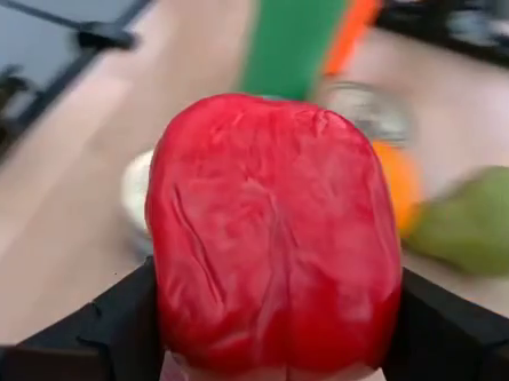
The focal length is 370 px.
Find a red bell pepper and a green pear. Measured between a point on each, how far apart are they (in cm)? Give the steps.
Red bell pepper: at (272, 240), depth ≈ 8.3 cm
Green pear: at (484, 223), depth ≈ 24.1 cm
Gap in the image plane ≈ 15.8 cm
Depth gap = 24.1 − 8.3 = 15.8 cm
Distance = √(gap in the image plane² + depth gap²) = √(15.8² + 15.8²) = 22.3 cm
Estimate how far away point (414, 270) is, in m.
0.275
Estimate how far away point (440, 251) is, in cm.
26.5
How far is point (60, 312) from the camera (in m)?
0.210
